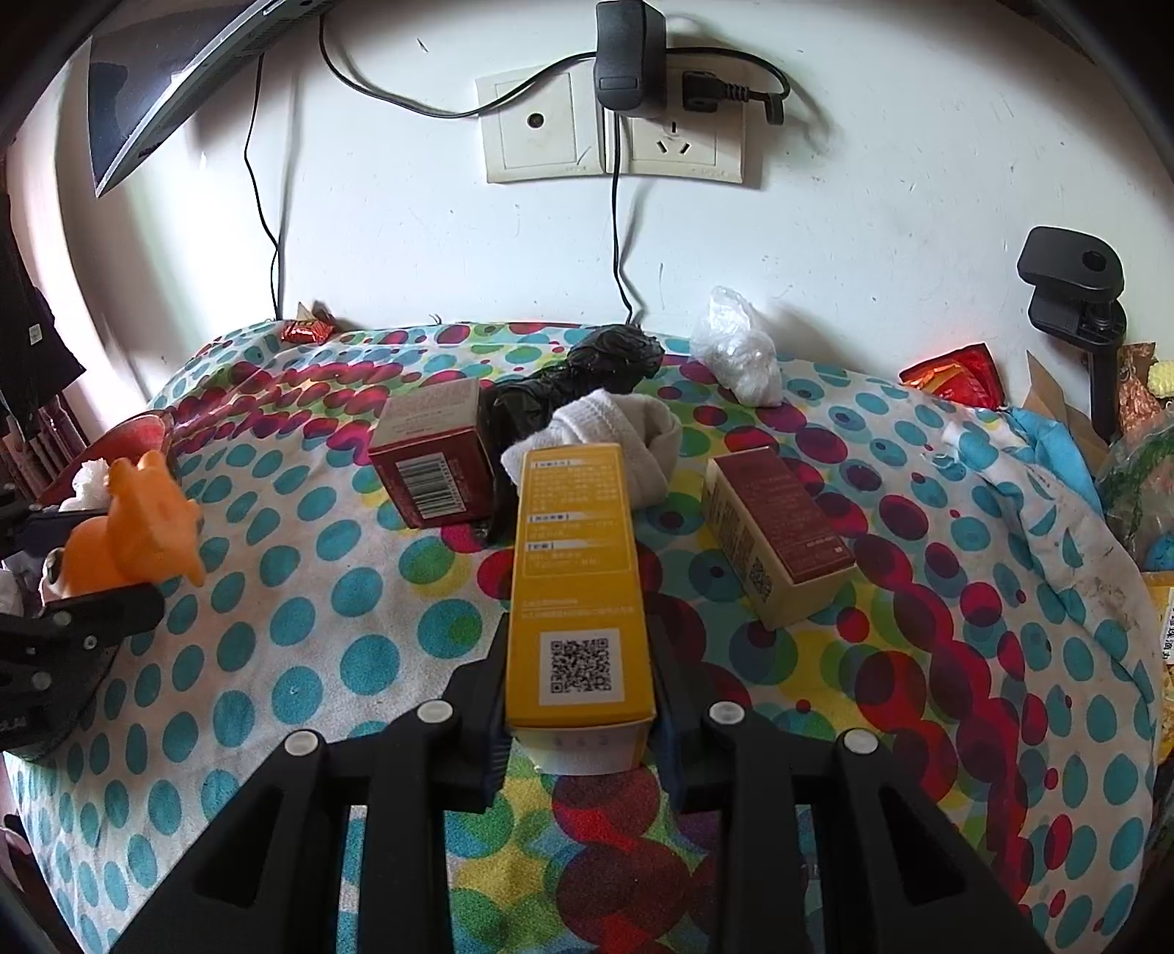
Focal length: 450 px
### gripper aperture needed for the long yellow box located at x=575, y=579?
roughly 1.2 inches

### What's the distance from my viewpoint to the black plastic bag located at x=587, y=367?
roughly 7.8 inches

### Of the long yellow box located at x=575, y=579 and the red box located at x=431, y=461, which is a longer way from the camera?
the red box

